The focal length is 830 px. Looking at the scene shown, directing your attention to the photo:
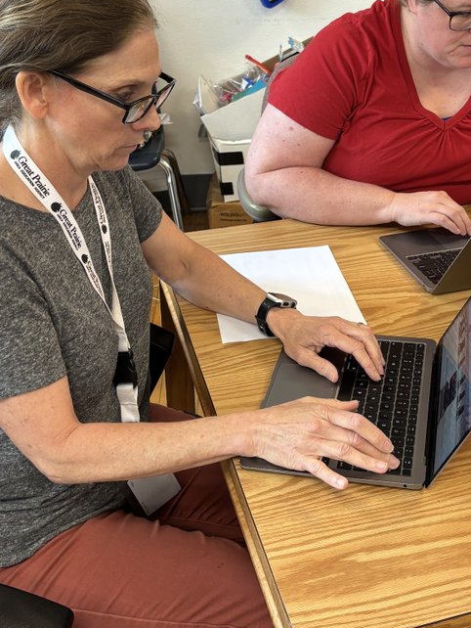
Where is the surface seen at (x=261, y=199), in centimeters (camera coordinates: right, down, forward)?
(5, -23, 164)

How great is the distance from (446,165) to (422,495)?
0.86m

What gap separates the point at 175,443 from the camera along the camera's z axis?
40.9 inches

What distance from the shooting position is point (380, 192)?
154 centimetres

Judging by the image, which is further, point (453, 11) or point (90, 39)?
point (453, 11)

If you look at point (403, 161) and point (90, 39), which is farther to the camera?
point (403, 161)

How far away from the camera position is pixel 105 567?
1.14 meters

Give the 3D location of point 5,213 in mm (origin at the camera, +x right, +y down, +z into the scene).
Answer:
(-279, -123, 1029)

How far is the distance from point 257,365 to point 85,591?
1.18 feet

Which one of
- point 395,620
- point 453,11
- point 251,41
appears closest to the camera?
point 395,620

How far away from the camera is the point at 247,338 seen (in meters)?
1.26

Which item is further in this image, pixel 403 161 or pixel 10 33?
pixel 403 161

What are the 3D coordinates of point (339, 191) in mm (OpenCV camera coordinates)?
(197, -233, 1556)

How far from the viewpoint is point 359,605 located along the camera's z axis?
2.68 feet

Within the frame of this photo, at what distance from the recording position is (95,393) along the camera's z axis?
1165 millimetres

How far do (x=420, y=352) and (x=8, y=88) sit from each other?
25.7 inches

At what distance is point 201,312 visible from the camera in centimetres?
134

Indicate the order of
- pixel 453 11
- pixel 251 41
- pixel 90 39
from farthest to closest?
pixel 251 41 → pixel 453 11 → pixel 90 39

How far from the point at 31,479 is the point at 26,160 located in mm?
414

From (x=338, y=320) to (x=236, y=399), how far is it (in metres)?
0.19

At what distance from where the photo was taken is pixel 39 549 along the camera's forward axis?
1153mm

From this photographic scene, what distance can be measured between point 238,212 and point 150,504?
181 centimetres

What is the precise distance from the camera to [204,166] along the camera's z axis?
11.0 ft
